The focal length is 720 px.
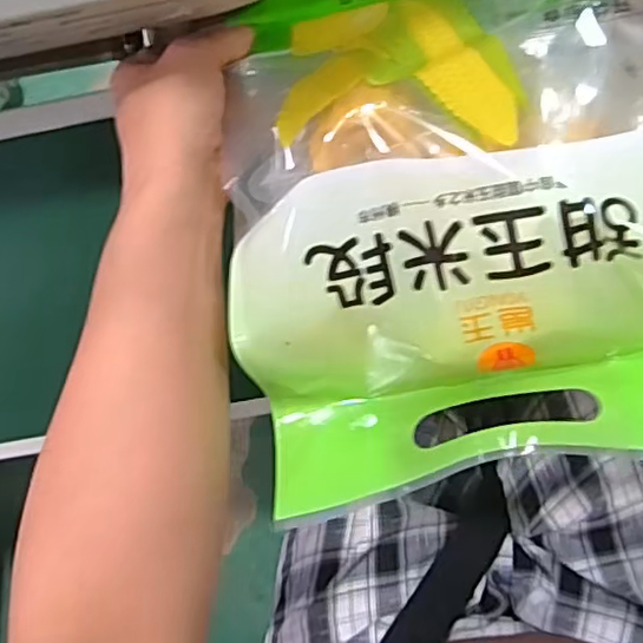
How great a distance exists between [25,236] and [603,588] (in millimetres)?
431

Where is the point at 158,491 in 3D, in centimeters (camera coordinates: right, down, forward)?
(-6.7, 7.0, 31.2)

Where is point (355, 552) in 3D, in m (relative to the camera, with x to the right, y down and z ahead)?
(0.023, 0.149, 0.478)

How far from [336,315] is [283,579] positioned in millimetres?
277

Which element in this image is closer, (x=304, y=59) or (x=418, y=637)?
(x=304, y=59)

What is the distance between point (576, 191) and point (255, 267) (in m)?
0.141

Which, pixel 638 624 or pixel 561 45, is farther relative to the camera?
pixel 638 624

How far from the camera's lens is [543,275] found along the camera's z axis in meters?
0.286

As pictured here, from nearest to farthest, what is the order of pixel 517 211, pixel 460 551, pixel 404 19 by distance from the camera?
pixel 517 211 → pixel 404 19 → pixel 460 551

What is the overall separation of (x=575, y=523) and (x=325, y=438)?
228mm

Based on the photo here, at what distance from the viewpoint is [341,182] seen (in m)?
0.299

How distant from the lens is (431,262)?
0.986 feet

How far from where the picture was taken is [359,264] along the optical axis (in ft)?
0.988

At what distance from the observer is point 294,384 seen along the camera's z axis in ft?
1.110

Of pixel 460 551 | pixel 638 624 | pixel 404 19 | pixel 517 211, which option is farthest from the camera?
pixel 460 551

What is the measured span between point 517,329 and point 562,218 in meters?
0.054

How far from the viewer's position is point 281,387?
0.340m

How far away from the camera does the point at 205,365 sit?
0.338 meters

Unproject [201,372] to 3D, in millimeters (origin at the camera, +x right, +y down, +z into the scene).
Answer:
(-54, 22, 336)

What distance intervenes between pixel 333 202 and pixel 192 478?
0.137 meters

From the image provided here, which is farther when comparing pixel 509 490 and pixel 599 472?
pixel 509 490

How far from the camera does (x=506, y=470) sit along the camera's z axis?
1.728ft

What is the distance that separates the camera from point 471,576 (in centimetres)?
48.0
